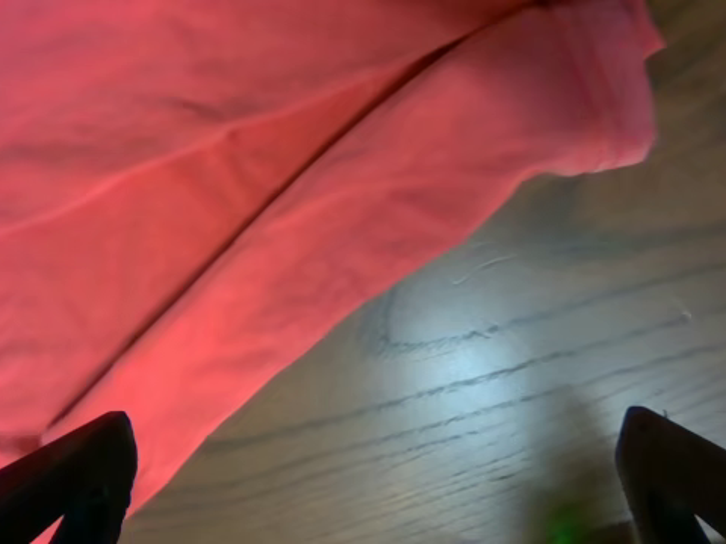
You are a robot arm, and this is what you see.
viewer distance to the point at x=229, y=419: 29 cm
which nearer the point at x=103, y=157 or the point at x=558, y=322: the point at x=558, y=322
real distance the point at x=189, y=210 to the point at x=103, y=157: 5 cm
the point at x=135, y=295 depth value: 28 cm
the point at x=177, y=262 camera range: 26 cm
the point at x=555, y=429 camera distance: 23 cm
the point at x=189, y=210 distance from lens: 25 cm
